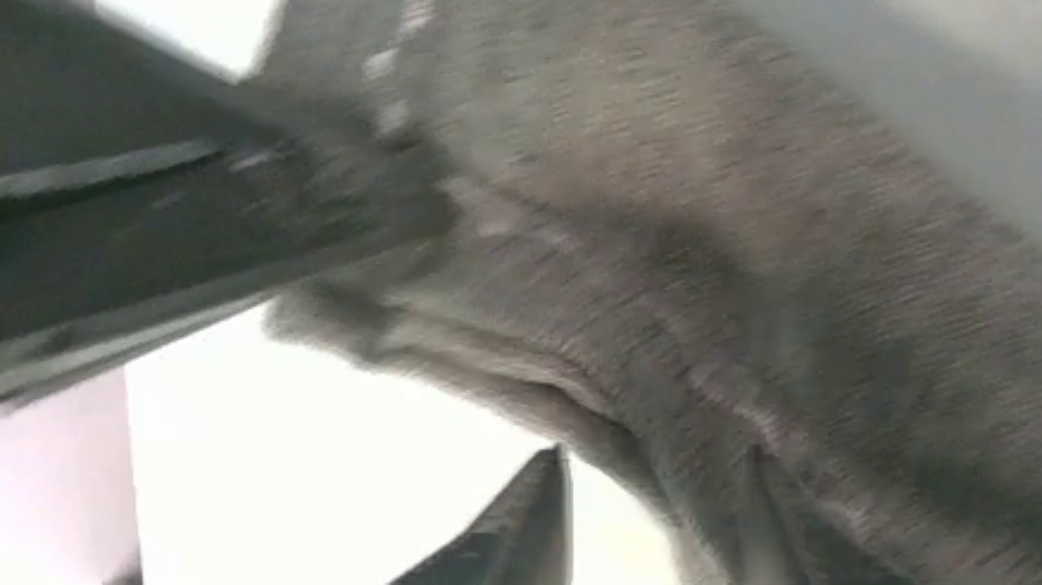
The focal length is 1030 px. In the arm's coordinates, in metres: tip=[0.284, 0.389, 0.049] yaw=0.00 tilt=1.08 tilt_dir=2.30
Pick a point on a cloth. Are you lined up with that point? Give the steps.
Cloth: at (717, 288)
Spot straight below the gripper: (785, 447)
Offset right in the picture ~ -0.012 m
Offset up in the picture ~ 0.025 m
Picture right, in the arm's axes = (cos(yaw), sin(yaw)) = (cos(0.00), sin(0.00)) = (1.000, 0.000)
Picture up, in the arm's axes = (-sin(yaw), cos(yaw)) = (0.000, 1.000)
Move = offset right * picture right + offset up * picture up = -0.012 * (1.000, 0.000) + 0.025 * (0.000, 1.000) = (-0.012, 0.025) m
Goal = tip + move = (0.284, 0.389) + (-0.012, 0.025) = (0.272, 0.414) m
Length of the move = sqrt((-0.012)**2 + 0.025**2) = 0.028 m
Lined up (within 0.02 m)? 0.028 >= 0.02, so no
